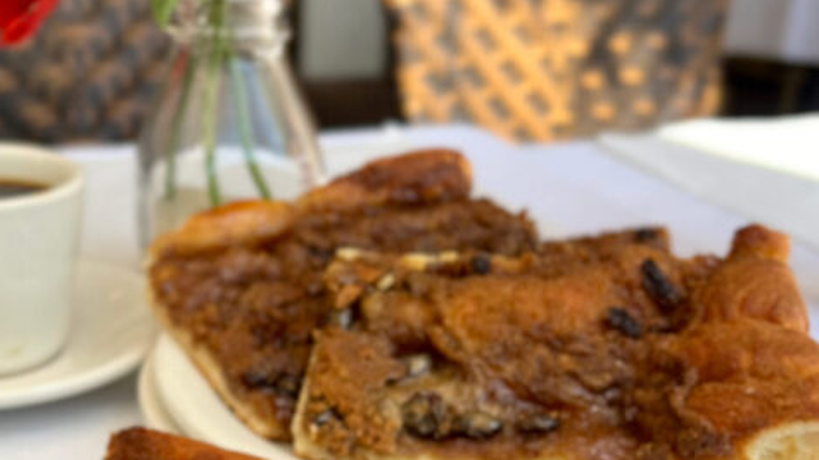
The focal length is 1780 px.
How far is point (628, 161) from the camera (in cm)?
84.4
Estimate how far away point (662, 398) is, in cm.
53.3
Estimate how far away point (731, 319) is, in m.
0.547
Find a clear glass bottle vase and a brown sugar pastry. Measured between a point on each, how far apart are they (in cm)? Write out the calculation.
Clear glass bottle vase: at (225, 113), depth ~ 67.6 cm
Brown sugar pastry: at (287, 256), depth ~ 61.3 cm
Offset across the image ~ 6.1 cm
Depth offset = 67.6 - 61.3 = 6.3 cm
Straight-line distance = sqrt(offset across the image**2 + depth offset**2) = sqrt(6.1**2 + 6.3**2) = 8.8 cm
